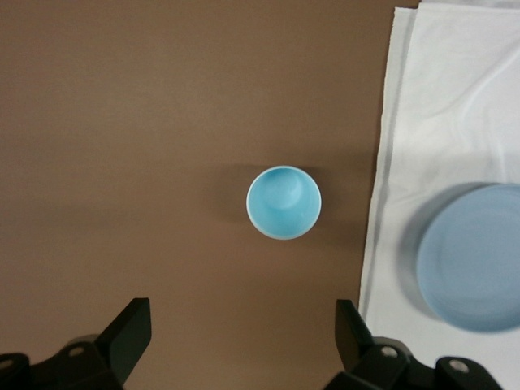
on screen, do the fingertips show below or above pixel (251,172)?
below
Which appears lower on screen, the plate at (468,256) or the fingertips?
the fingertips
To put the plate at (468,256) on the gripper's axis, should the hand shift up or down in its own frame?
down
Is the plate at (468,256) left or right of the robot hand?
right
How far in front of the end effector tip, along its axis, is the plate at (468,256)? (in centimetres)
about 23.8 cm
